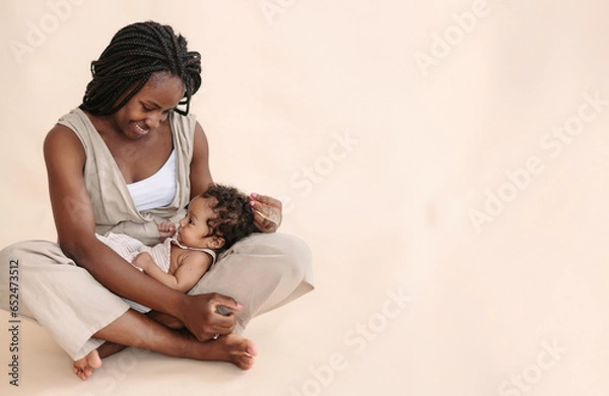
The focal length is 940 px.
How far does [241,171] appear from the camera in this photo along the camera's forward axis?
421cm

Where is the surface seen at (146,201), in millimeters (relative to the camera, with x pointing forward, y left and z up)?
(2926, 494, -11)

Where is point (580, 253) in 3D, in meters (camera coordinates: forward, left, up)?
(3.83, -1.13, -0.23)

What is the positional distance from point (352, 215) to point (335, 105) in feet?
2.07

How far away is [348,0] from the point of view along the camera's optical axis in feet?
14.9

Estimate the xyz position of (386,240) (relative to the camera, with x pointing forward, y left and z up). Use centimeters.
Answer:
(389, -34, -18)

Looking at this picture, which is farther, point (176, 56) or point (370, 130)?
point (370, 130)

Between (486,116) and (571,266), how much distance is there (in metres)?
0.96

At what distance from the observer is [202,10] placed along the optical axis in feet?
14.4

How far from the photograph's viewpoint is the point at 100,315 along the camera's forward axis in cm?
260

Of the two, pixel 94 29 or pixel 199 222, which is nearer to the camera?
pixel 199 222

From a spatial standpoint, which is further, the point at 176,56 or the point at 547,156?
the point at 547,156

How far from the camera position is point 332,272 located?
358 cm

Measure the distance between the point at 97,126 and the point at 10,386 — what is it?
0.79m

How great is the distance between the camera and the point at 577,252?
12.6 feet

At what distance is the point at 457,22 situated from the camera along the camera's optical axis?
14.6 ft

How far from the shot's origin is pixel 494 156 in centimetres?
430

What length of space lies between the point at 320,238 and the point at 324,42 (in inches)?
43.3

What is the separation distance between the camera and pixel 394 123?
14.4 feet

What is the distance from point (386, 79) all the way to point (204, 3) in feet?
3.05

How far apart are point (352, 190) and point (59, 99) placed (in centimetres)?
138
